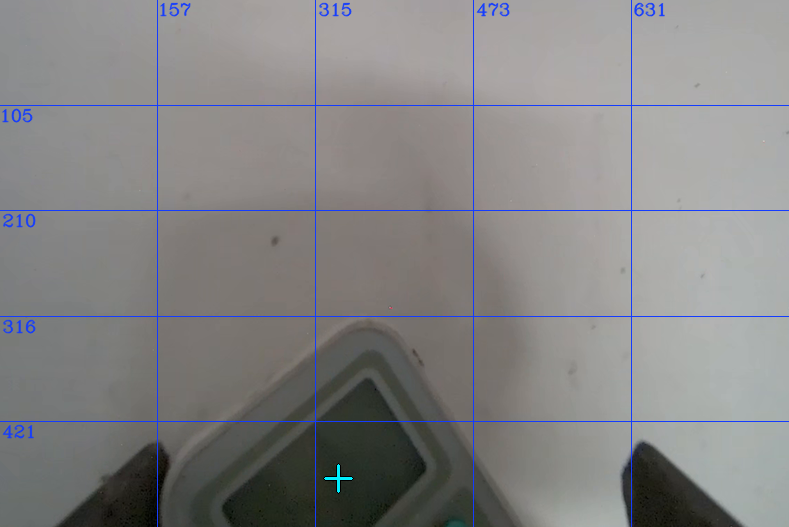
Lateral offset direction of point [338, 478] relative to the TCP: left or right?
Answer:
left
